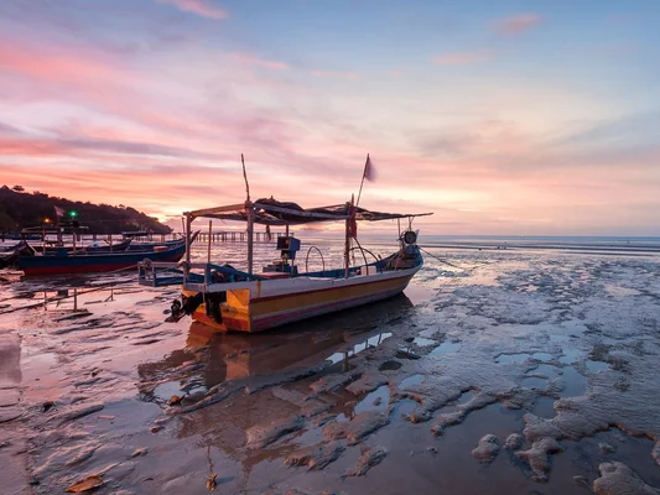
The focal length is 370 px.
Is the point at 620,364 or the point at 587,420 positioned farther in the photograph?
the point at 620,364

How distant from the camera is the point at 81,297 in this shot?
581 inches

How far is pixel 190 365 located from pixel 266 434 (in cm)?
337

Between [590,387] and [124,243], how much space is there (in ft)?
102

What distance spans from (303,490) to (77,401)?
13.6ft

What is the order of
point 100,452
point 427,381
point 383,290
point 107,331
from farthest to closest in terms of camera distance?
point 383,290 > point 107,331 > point 427,381 > point 100,452

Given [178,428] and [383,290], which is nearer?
[178,428]

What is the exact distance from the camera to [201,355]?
26.9 ft

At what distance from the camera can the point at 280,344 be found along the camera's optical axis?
9.05 meters

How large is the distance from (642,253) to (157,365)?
5467 centimetres

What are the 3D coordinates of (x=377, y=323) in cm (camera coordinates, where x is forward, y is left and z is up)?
(1144, -148, -238)

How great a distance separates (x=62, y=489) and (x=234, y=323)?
6075 millimetres

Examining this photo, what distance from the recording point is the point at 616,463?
13.7ft

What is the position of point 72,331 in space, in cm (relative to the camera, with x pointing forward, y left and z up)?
(985, 673, -220)

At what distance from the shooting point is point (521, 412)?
547 centimetres

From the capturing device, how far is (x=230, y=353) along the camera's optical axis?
8.38 metres

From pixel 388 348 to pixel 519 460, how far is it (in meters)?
4.74

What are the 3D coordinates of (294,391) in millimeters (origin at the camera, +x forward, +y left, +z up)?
(6296, 605, -2464)

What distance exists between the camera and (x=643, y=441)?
15.2 ft

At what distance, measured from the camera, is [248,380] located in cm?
679

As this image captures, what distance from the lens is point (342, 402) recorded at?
230 inches

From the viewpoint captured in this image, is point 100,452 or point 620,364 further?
point 620,364

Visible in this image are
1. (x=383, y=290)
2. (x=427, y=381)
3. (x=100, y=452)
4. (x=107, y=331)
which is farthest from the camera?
(x=383, y=290)
